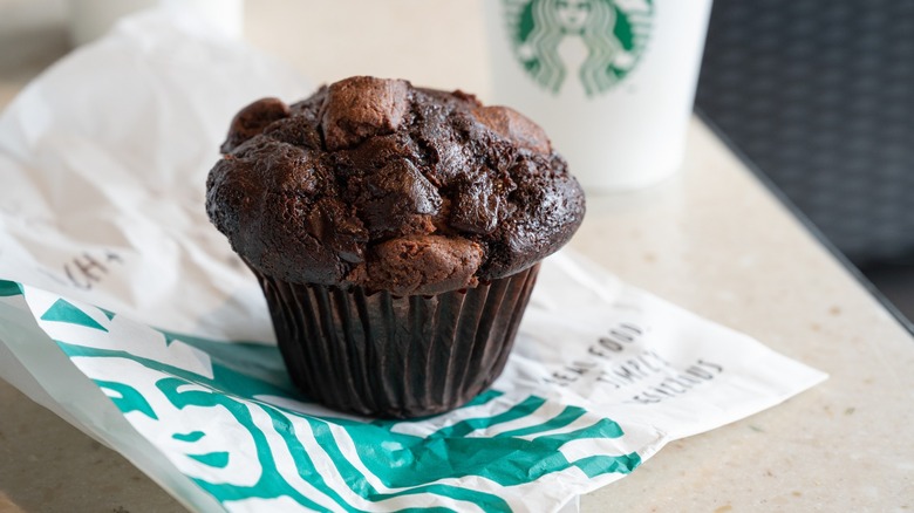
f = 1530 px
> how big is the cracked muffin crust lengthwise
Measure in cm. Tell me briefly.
About 9.1 cm.
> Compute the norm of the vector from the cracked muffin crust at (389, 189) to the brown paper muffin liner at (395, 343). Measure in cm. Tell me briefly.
Straight line: 4.5 cm.
